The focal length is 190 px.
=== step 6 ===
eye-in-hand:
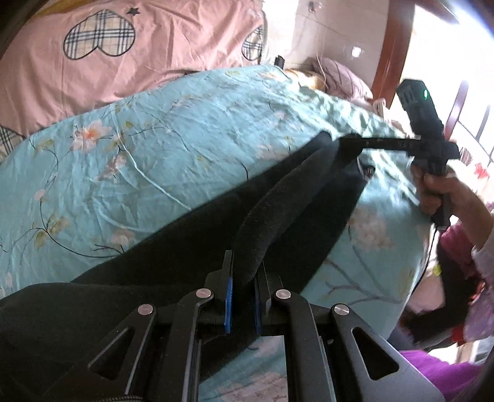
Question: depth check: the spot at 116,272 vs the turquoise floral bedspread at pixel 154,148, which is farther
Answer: the turquoise floral bedspread at pixel 154,148

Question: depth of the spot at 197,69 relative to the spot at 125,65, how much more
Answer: 140 mm

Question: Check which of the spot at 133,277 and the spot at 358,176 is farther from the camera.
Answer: the spot at 358,176

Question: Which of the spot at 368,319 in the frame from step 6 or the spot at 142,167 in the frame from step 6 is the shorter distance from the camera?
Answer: the spot at 368,319 in the frame from step 6

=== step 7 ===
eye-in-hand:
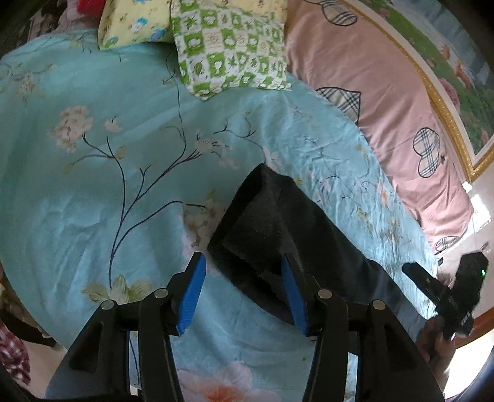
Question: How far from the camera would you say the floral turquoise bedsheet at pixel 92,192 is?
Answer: 125 mm

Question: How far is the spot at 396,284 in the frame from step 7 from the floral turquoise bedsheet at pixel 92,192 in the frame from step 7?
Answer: 457 mm

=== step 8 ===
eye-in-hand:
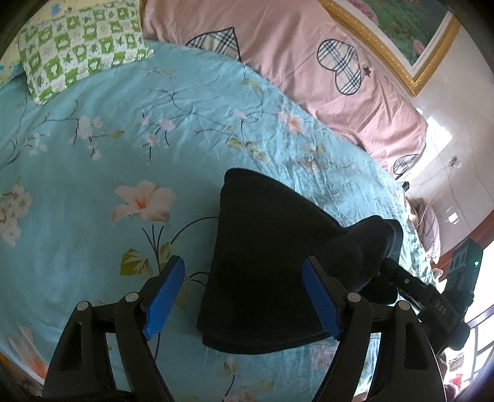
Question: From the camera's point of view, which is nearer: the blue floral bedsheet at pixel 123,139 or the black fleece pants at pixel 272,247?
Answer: the black fleece pants

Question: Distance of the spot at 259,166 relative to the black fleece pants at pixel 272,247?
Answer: 168 mm

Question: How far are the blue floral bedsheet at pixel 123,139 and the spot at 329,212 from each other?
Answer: 336 mm

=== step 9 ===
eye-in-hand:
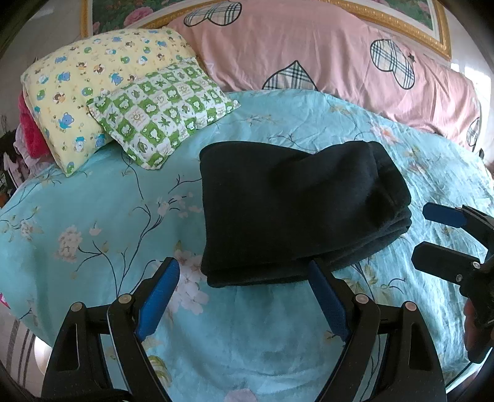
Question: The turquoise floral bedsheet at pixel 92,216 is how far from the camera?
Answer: 226 mm

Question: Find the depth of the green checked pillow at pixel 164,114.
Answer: 338 mm

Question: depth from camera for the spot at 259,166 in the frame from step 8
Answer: 288 mm

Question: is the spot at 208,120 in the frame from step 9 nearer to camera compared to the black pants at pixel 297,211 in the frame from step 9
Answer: nope

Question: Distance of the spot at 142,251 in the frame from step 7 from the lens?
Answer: 129 mm

